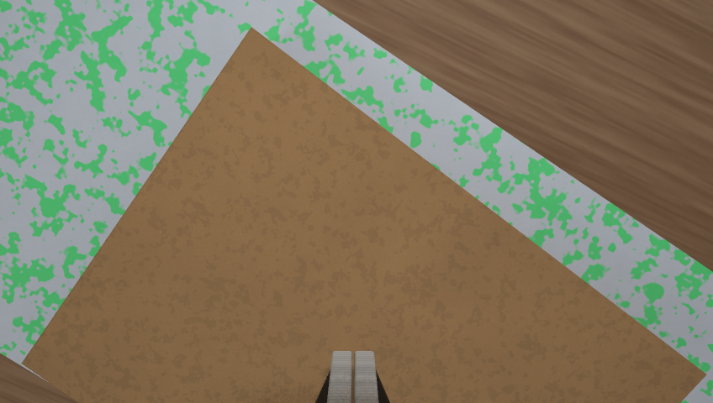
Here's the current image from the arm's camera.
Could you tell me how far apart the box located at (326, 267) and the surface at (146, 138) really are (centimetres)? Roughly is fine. 11 cm.
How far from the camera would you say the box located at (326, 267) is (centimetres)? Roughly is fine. 17 cm.
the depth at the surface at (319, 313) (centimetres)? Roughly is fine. 18 cm.
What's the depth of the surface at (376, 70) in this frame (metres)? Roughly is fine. 0.19 m.
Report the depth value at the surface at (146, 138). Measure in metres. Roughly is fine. 0.20 m.
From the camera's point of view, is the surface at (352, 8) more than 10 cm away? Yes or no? Yes.
